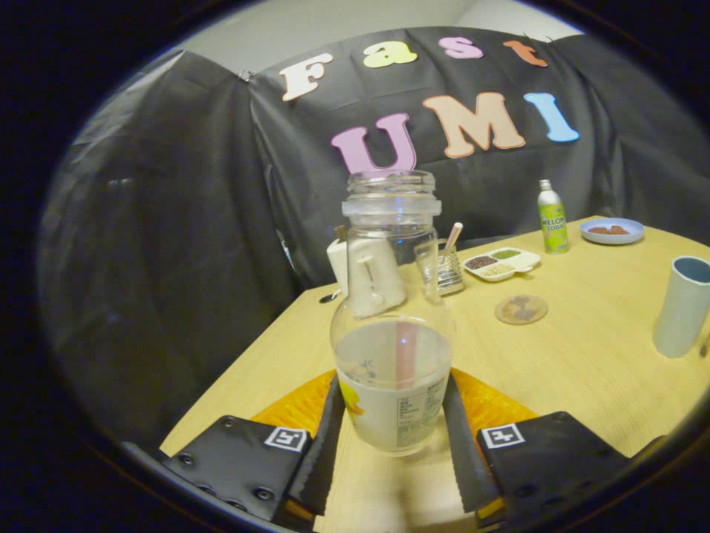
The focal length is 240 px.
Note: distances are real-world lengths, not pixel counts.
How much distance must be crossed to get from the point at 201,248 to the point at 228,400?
15.36 inches

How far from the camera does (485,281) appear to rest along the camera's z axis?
0.451 m

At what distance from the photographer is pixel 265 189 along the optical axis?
83.4 cm

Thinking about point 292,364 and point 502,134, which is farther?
point 502,134

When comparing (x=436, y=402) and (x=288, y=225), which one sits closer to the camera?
(x=436, y=402)

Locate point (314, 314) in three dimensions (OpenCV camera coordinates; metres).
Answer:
(-0.104, 0.137, 0.592)

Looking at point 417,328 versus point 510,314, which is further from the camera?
point 510,314

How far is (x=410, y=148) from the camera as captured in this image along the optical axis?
30.14 inches

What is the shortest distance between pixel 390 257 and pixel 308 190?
888 mm

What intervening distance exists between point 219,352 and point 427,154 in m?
0.931

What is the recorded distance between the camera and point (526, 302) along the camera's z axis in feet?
1.062

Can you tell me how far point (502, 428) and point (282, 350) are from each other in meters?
0.487

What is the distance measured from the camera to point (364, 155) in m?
0.810

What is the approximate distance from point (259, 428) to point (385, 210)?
0.110m

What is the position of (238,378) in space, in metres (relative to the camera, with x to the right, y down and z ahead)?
(-0.256, 0.258, 0.415)

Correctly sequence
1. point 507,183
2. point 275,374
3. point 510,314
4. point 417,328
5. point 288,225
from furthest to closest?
point 288,225, point 507,183, point 275,374, point 510,314, point 417,328

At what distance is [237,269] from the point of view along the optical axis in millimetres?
614

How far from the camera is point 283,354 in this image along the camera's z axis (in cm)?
46.1

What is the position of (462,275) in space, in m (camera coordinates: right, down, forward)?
(0.242, 0.021, 0.511)

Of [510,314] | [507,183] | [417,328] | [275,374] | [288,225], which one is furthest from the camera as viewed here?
[288,225]

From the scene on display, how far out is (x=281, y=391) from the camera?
13.60 inches

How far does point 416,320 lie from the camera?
0.093m

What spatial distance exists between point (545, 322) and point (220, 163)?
0.923 meters
